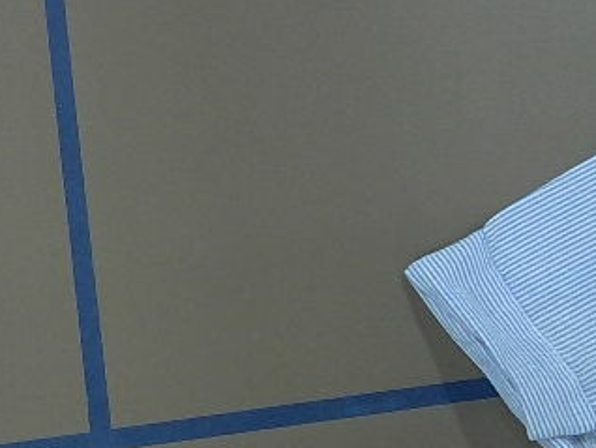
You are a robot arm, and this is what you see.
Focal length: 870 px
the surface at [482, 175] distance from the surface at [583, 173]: 0.050 metres.
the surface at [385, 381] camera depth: 0.418 metres.
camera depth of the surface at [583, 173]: 0.444 metres.
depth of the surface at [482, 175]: 0.441 metres.
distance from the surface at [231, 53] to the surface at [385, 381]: 0.179 metres.
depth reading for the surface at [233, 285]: 0.419 metres.
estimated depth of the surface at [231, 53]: 0.440 metres.
